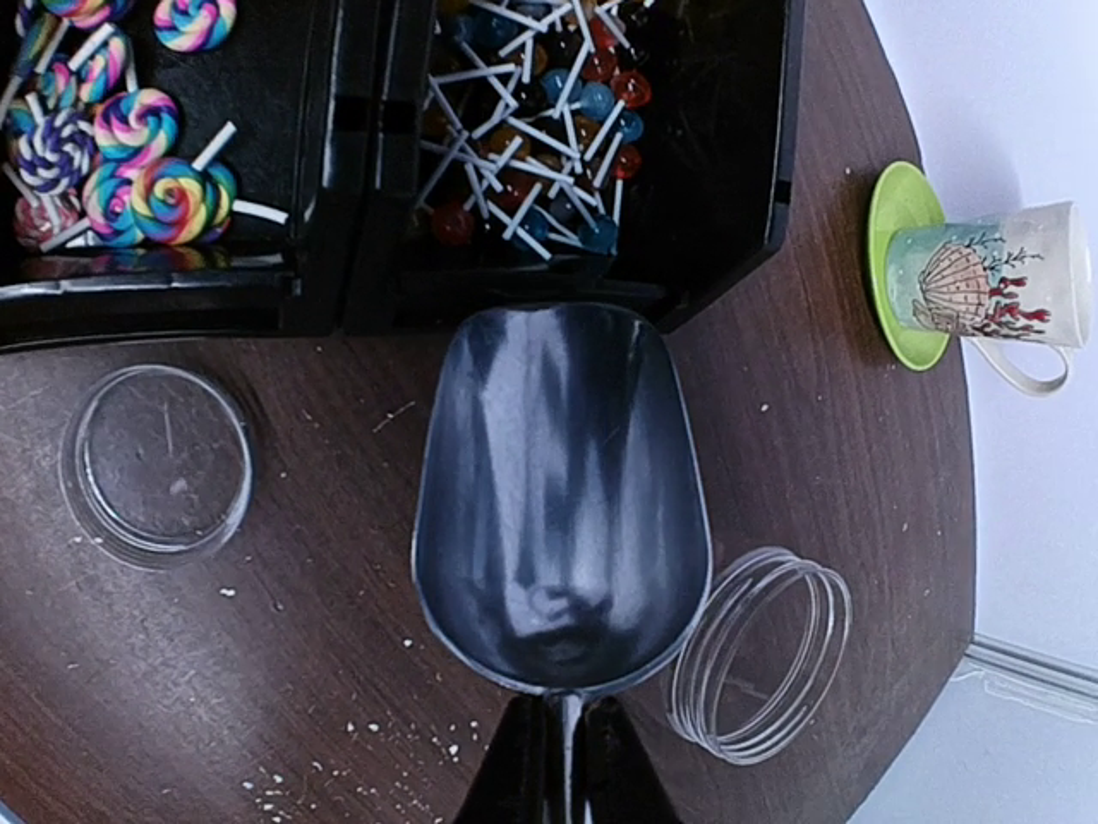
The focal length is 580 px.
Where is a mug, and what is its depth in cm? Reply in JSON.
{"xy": [997, 278], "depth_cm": 27.6}
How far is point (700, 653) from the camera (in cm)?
29.7
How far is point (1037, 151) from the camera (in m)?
0.319
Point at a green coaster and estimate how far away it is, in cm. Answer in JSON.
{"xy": [904, 201], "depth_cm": 35.9}
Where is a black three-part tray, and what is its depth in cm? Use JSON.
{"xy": [330, 258], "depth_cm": 12.4}
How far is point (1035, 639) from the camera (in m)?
0.521
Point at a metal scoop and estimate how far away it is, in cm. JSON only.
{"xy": [561, 558], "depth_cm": 11.9}
